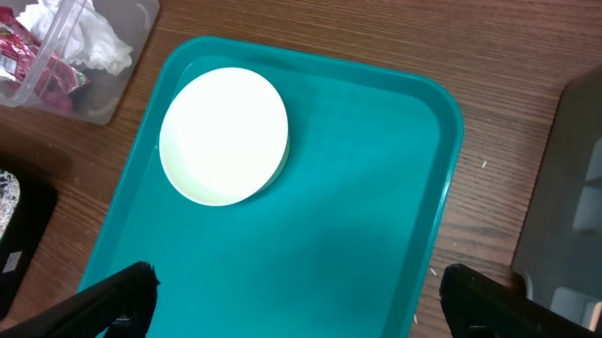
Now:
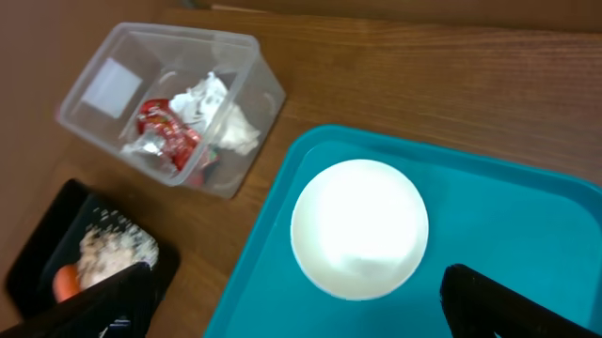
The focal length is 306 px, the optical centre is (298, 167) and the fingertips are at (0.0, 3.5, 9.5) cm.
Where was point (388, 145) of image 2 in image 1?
[264, 55]
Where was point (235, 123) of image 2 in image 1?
[102, 38]
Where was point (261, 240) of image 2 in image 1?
[140, 164]
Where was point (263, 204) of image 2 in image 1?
[139, 126]
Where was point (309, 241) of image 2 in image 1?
[175, 157]
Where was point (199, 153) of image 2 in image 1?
[37, 68]
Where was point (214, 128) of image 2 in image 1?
[64, 41]
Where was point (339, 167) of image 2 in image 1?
[205, 78]
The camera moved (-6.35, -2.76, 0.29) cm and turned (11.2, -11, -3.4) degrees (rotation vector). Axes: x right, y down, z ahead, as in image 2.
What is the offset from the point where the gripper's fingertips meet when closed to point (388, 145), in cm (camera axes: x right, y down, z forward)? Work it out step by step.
Same point in image 1: (264, 55)
Lens distortion: small
With the camera's turn undone = (264, 55) rotated by (-11.2, 11, 3.4) degrees = (328, 119)
Disparity in x = 328 - 388 = -60 px
Pixels from centre = 328 - 298 = 30 px
Depth = (focal length × move right - pixels from centre × move ahead) / disparity = (306 × (-6.35) - 30 × 0.29) / (-60) = (-1943.1 - 8.7) / (-60) = -1951.8 / (-60) = 32.5 cm
Right of the camera = (x - centre x) × depth / focal length = (388 - 298) × 32.5 / 306 = 9.6 cm
Down from the camera = (y - centre y) × depth / focal length = (145 - 167) × 32.5 / 306 = -2.3 cm
Offset = (right, down, depth) - fingertips = (9.6, -2.3, 32.5) - (0.0, 3.5, 9.5) = (9.6, -5.8, 23.0) cm
If I closed now, would that point be between the fingertips? no
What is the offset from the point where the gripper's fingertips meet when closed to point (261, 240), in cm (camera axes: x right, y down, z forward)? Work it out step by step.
Same point in image 1: (140, 164)
Lens distortion: small
With the camera's turn undone = (140, 164) rotated by (-11.2, 11, 3.4) degrees = (206, 215)
Disparity in x = 206 - 261 = -55 px
Pixels from centre = 206 - 298 = -92 px
Depth = (focal length × move right - pixels from centre × move ahead) / disparity = (306 × (-6.35) - (-92) × 0.29) / (-55) = (-1943.1 - (-26.68)) / (-55) = -1916.42 / (-55) = 34.8 cm
Right of the camera = (x - centre x) × depth / focal length = (261 - 298) × 34.8 / 306 = -4.2 cm
Down from the camera = (y - centre y) × depth / focal length = (240 - 167) × 34.8 / 306 = 8.3 cm
Offset = (right, down, depth) - fingertips = (-4.2, 8.3, 34.8) - (0.0, 3.5, 9.5) = (-4.2, 4.8, 25.3) cm
If I closed now, would that point be between the fingertips? no
